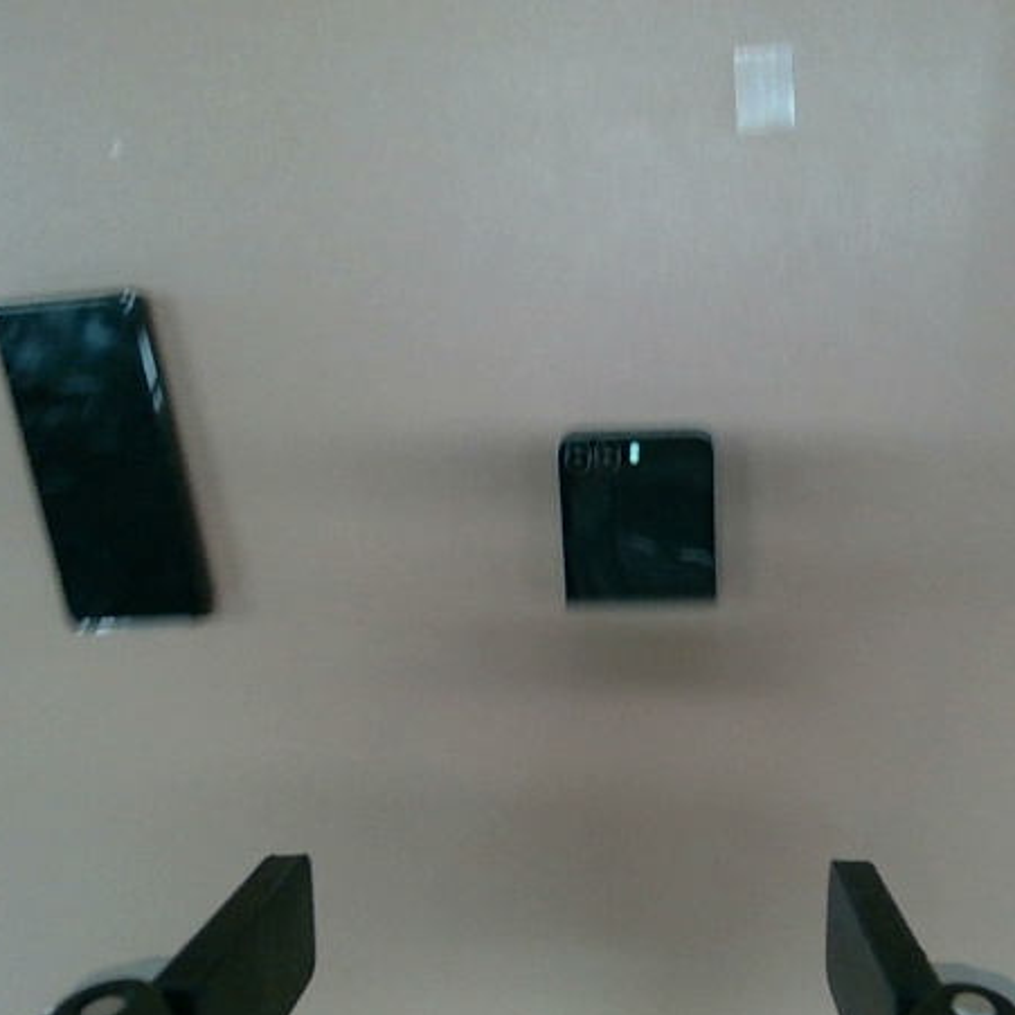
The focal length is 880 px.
Prompt: What's the real length of the black flip phone @ column 77, row 354, longest dimension? Round it.
Response: The estimated length of the black flip phone @ column 77, row 354 is 15 cm.

Prompt: depth of the black flip phone @ column 77, row 354
Round it.
Response: Measured from the camera, the black flip phone @ column 77, row 354 is 40 cm away.

